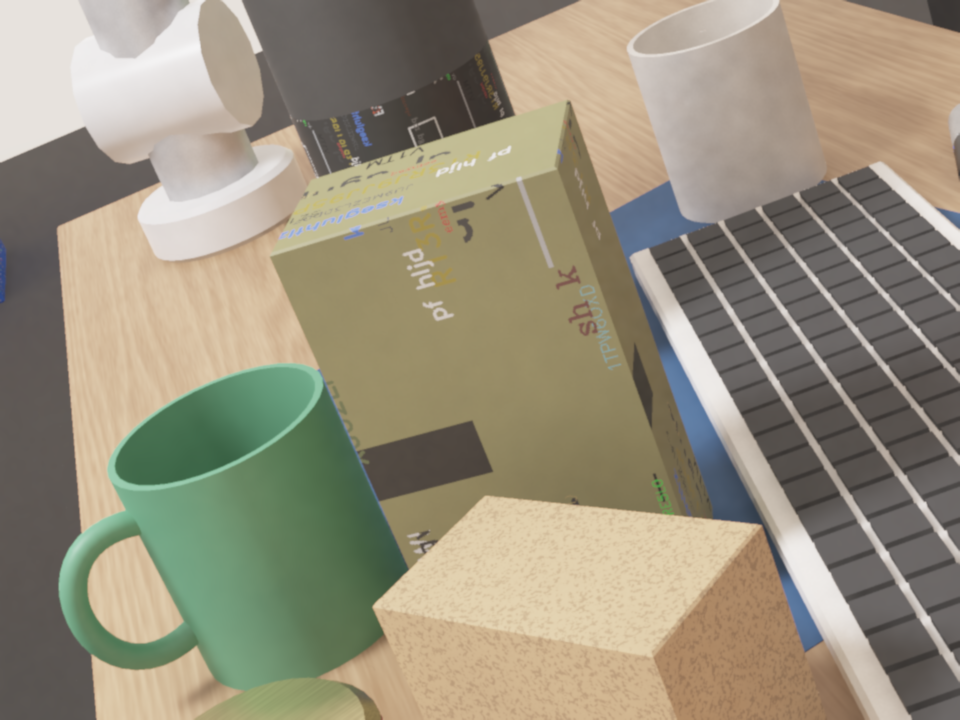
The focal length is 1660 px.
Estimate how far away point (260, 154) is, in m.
1.134
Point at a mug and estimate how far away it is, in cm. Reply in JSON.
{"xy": [727, 107], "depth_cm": 80.3}
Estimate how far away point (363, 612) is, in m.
0.599
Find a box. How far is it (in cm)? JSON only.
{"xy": [486, 331], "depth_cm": 50.9}
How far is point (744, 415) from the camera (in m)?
0.619
